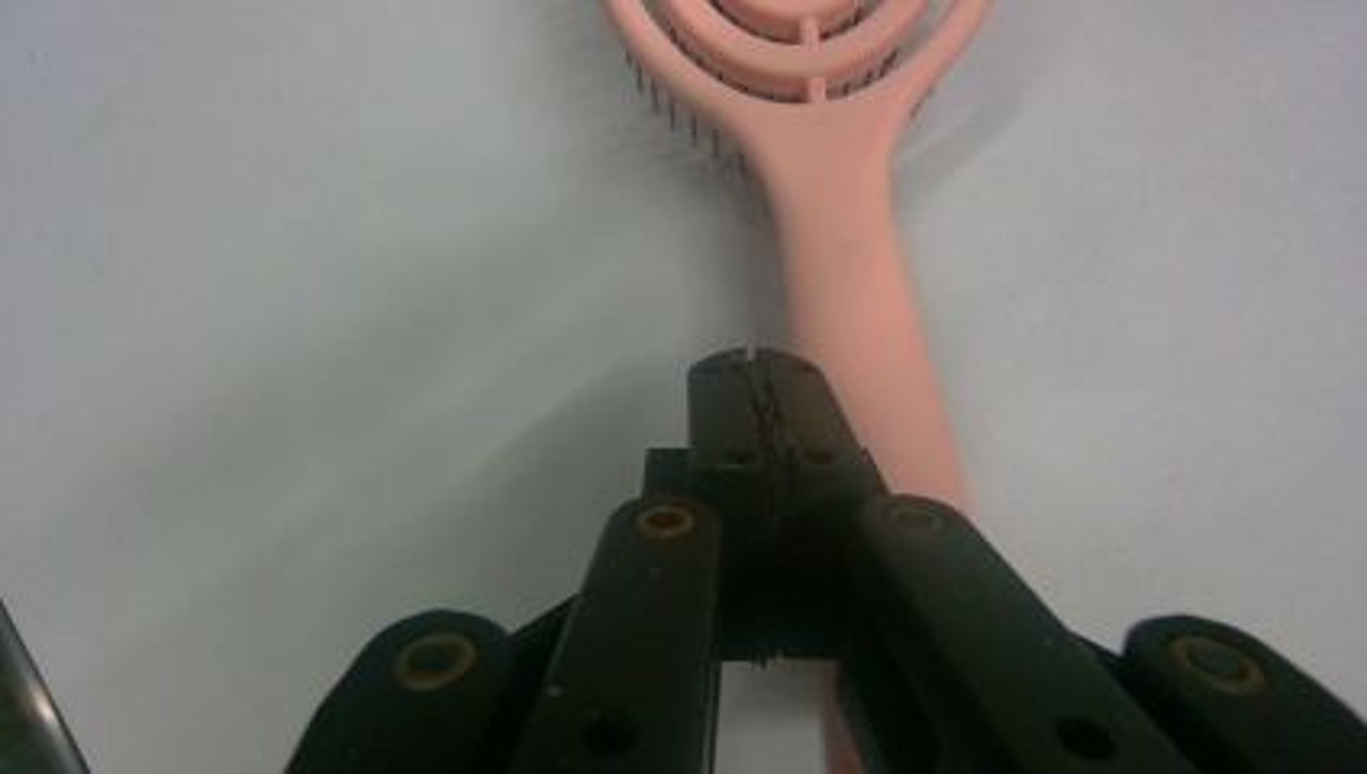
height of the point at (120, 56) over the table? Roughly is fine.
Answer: Its height is 0 centimetres.
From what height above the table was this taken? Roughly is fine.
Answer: It's 14 centimetres up.
